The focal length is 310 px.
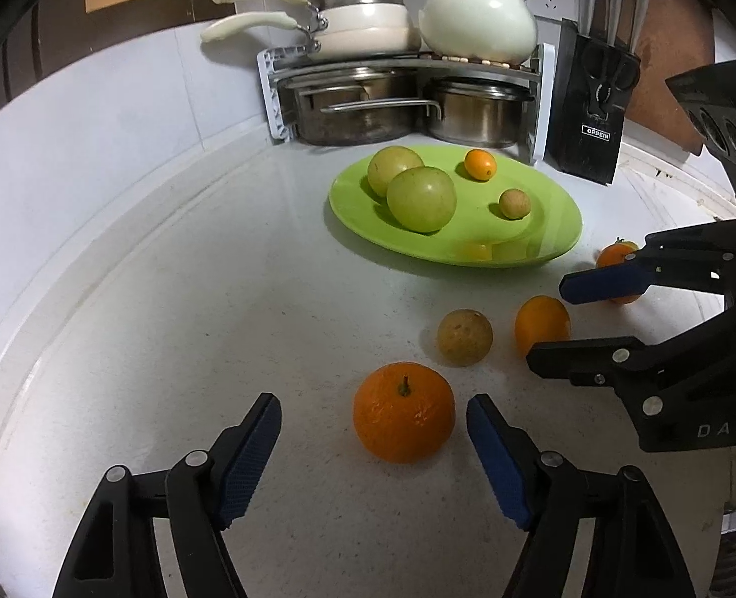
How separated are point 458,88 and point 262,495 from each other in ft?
1.498

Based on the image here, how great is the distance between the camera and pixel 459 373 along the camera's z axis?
0.145m

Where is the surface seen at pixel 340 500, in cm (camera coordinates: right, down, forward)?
(-1.2, 8.3, 10.7)

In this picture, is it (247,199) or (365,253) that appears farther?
(247,199)

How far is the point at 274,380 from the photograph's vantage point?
15.1cm

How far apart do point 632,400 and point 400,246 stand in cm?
14.9

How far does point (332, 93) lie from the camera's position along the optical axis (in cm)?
33.4

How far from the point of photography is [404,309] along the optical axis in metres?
0.179

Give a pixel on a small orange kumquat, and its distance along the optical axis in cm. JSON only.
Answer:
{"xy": [480, 164], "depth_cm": 26.7}

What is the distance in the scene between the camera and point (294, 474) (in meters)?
0.116

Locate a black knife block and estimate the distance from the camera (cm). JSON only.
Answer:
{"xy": [590, 113], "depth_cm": 25.8}

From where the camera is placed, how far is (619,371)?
0.077 m

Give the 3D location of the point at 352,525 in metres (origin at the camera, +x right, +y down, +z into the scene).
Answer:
(-0.007, 0.090, 0.099)

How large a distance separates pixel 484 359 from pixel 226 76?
47.7cm

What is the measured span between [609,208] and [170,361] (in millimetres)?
435

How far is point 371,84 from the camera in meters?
0.331

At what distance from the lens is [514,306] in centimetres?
17.3

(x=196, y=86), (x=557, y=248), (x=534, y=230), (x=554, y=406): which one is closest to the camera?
(x=554, y=406)

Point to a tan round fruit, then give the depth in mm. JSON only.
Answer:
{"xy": [465, 337], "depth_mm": 134}

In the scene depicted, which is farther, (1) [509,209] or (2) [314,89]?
(2) [314,89]

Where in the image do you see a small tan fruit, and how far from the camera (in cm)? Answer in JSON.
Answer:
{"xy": [515, 204], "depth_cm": 21.8}

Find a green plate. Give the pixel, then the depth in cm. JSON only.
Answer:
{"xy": [553, 238], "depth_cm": 19.4}
